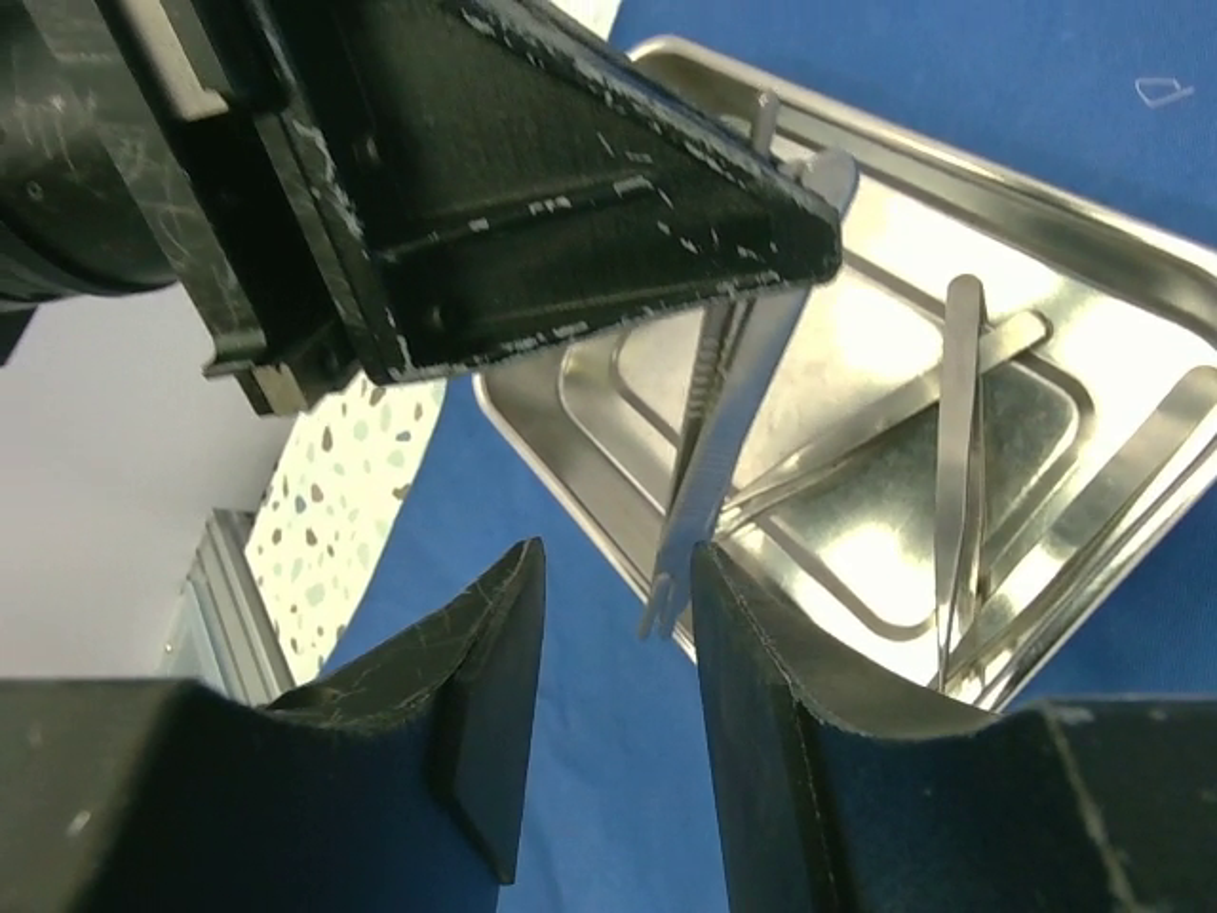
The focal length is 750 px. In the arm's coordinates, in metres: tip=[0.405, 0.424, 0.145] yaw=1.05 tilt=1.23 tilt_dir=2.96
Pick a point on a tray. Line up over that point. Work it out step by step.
Tray: pixel (1100, 417)
Spot straight below the gripper: (874, 585)
Gap right in the picture ≈ 0.067 m
Gap up in the picture ≈ 0.041 m
Picture right, in the arm's axes = (cos(yaw), sin(yaw)) = (cos(1.05), sin(1.05)) = (0.498, 0.867)
Picture up, in the arm's axes = (-sin(yaw), cos(yaw)) = (-0.867, 0.498)
Move = gap right * picture right + gap up * picture up = 0.067 * (0.498, 0.867) + 0.041 * (-0.867, 0.498) = (-0.002, 0.079) m
Target = tip + move = (0.405, 0.424) + (-0.002, 0.079) = (0.403, 0.503) m
Length of the move = sqrt((-0.002)^2 + 0.079^2) = 0.079 m
Already lined up (within 0.02 m)? 0.079 >= 0.02, so no
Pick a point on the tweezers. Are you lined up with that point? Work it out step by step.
Tweezers: pixel (961, 407)
Spot straight below the gripper: (874, 585)
Gap right in the picture ≈ 0.033 m
Gap up in the picture ≈ 0.049 m
Picture right, in the arm's axes = (cos(yaw), sin(yaw)) = (cos(1.05), sin(1.05)) = (0.498, 0.867)
Picture up, in the arm's axes = (-sin(yaw), cos(yaw)) = (-0.867, 0.498)
Move = gap right * picture right + gap up * picture up = 0.033 * (0.498, 0.867) + 0.049 * (-0.867, 0.498) = (-0.026, 0.053) m
Target = tip + move = (0.405, 0.424) + (-0.026, 0.053) = (0.379, 0.477) m
Length of the move = sqrt((-0.026)^2 + 0.053^2) = 0.059 m
Lined up (within 0.02 m)? 0.059 >= 0.02, so no
